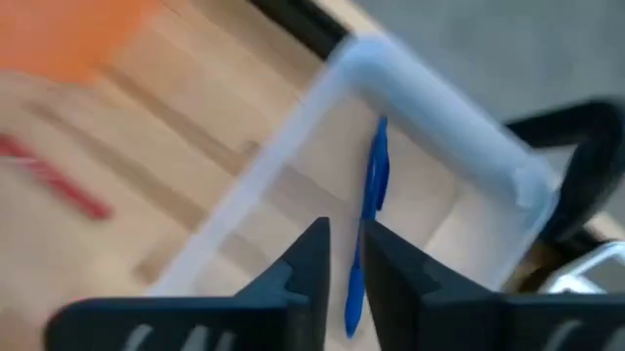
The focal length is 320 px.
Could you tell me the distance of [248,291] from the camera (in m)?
0.061

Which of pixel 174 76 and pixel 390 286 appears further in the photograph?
pixel 174 76

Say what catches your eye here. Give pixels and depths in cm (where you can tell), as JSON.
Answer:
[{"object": "clear bin", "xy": [430, 97]}, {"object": "blue pen", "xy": [376, 175], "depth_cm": 20.5}]

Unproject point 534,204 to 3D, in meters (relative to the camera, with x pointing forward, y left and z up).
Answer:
(0.187, -0.128, -0.017)

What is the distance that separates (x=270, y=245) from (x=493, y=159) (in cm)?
15.8

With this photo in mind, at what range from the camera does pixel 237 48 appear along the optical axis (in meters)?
0.209

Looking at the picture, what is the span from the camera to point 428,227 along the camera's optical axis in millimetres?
211

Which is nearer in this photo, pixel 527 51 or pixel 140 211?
pixel 140 211

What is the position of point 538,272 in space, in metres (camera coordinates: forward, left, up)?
(0.212, -0.149, -0.066)

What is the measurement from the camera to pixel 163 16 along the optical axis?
0.674ft

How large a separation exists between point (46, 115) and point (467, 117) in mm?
273

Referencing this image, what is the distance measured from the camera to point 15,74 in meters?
0.194

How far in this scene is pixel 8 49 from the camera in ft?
0.528

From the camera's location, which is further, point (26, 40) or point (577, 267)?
point (577, 267)

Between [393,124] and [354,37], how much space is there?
0.200 ft

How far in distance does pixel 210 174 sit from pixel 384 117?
12.0 centimetres

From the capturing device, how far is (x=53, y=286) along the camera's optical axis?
0.626 feet

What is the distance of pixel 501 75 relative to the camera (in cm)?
21.5
